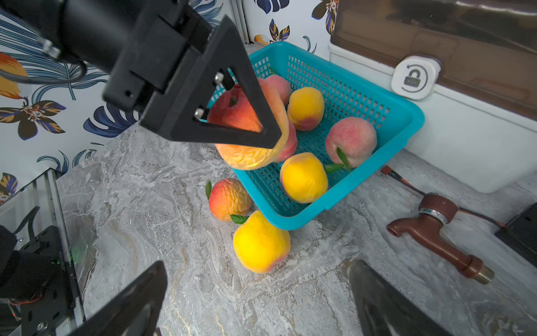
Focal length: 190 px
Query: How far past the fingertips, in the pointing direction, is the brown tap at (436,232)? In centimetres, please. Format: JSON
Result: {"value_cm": 12.7}
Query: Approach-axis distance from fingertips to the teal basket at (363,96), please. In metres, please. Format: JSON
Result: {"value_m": 0.272}
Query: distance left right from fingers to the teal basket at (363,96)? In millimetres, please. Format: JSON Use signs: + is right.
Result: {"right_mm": 173}
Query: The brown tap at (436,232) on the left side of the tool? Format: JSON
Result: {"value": false}
